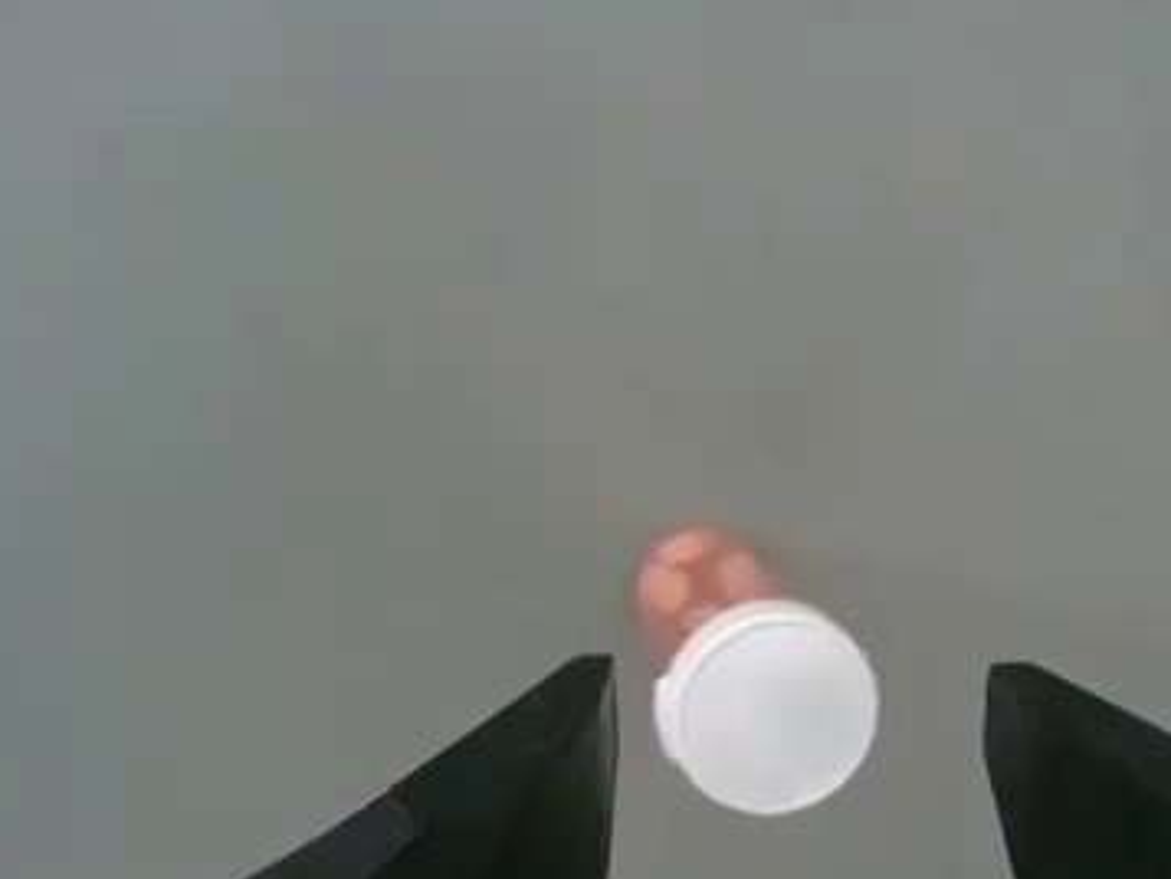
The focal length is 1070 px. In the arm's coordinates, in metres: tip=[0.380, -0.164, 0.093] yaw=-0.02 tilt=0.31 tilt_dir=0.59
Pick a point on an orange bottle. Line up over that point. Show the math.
Orange bottle: pixel (756, 683)
Going straight down, the gripper lands at: (748, 644)
Error right in the picture ≈ 0.001 m
Error up in the picture ≈ -0.005 m
Picture right, in the arm's axes = (cos(yaw), sin(yaw)) = (cos(-0.02), sin(-0.02)) = (1.000, -0.020)
Picture up, in the arm's axes = (-sin(yaw), cos(yaw)) = (0.020, 1.000)
Move = error right * picture right + error up * picture up = 0.001 * (1.000, -0.020) + (-0.005) * (0.020, 1.000) = (0.001, -0.005) m
Goal = tip + move = (0.380, -0.164) + (0.001, -0.005) = (0.381, -0.169) m
Length of the move = sqrt(0.001^2 + (-0.005)^2) = 0.005 m
Lined up before moving (within 0.02 m)? 0.005 < 0.02, so yes
